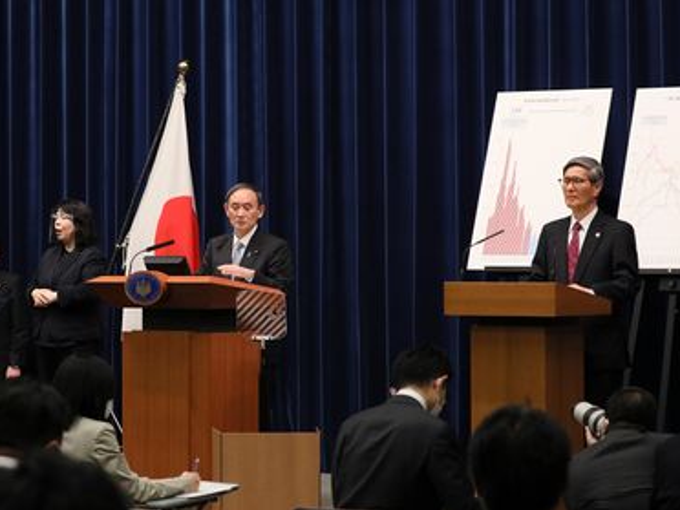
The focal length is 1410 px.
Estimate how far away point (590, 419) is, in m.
4.984
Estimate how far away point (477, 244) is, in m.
7.219
